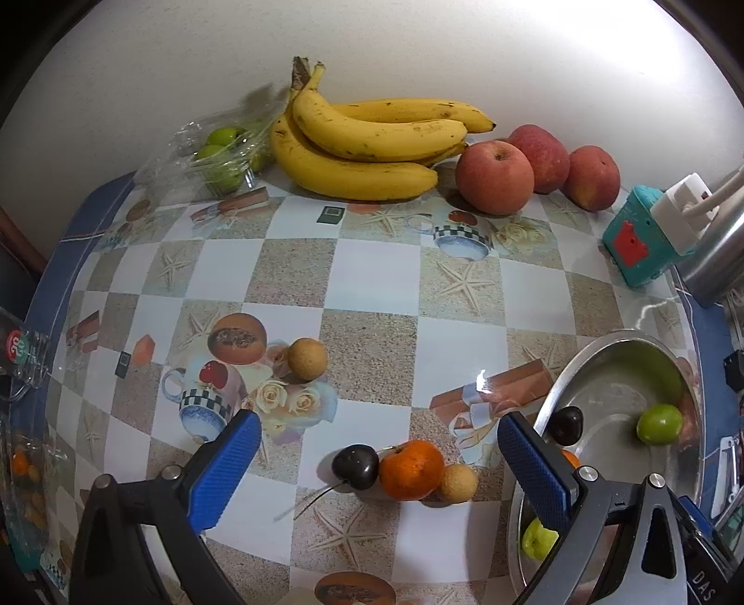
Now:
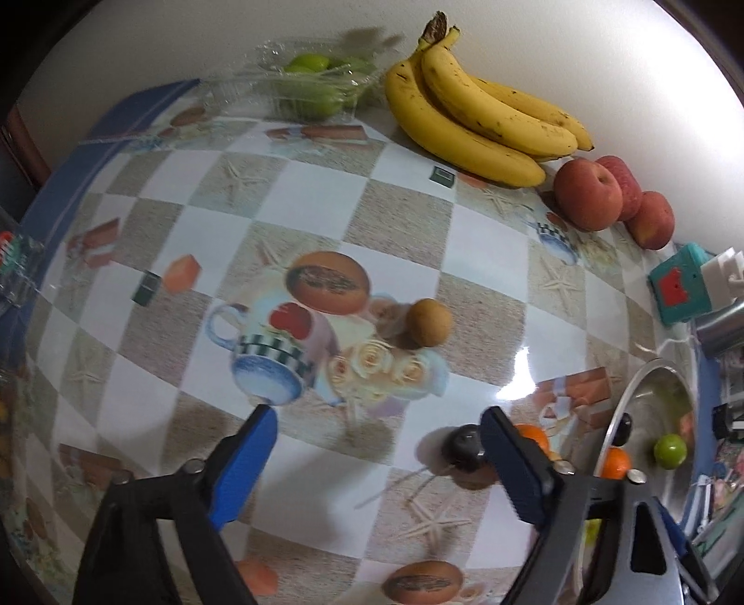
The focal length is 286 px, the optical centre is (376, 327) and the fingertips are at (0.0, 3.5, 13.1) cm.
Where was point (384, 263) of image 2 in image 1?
[276, 313]
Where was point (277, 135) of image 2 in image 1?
[199, 217]
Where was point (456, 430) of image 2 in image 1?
[341, 451]
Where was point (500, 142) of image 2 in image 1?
[376, 161]
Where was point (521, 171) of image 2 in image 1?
[402, 182]
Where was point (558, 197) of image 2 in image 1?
[461, 191]
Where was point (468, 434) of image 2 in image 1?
[350, 454]
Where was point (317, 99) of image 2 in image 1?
[219, 178]
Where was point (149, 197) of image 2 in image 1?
[116, 291]
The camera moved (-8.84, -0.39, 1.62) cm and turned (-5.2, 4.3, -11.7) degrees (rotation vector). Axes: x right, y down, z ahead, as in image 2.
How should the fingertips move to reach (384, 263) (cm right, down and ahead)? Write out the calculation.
Match in image 1: (276, 313)
Lens distortion: small
Corrected for the turn = (276, 313) rotated by (5.2, -4.3, 11.7) degrees = (258, 263)
Disparity in x = 258 − 384 = -126 px
Pixels from centre = 258 − 376 = -118 px
Depth = (focal length × move right − pixels from centre × move ahead) / disparity = (286 × (-8.84) − (-118) × 1.62) / (-126) = (-2528.24 − (-191.16)) / (-126) = -2337.08 / (-126) = 18.5 cm
Right of the camera = (x − centre x) × depth / focal length = (384 − 376) × 18.5 / 286 = 0.5 cm
Down from the camera = (y − centre y) × depth / focal length = (263 − 327) × 18.5 / 286 = -4.1 cm
From the fingertips = (right, down, depth) − fingertips = (0.5, -4.1, 18.5) − (0.0, 3.5, 13.1) = (0.5, -7.6, 5.4) cm
Is that point where the fingertips would close? no
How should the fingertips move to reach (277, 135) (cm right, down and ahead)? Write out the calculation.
Match in image 1: (199, 217)
Lens distortion: too large to triangulate
Depth ≈ 20.5 cm
Right of the camera ≈ -8.9 cm
Down from the camera ≈ -17.4 cm
From the fingertips = (right, down, depth) − fingertips = (-8.9, -17.4, 20.5) − (0.0, 3.5, 13.1) = (-8.9, -20.9, 7.4) cm
Is that point where the fingertips would close? no
